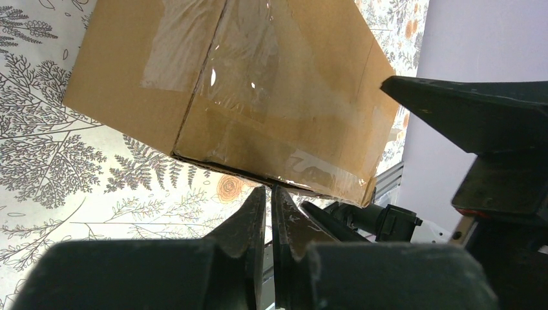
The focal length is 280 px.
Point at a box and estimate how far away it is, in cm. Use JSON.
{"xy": [236, 81], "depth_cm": 10.9}
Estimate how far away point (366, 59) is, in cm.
17.9
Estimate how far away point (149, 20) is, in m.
0.13
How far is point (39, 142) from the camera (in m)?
0.19
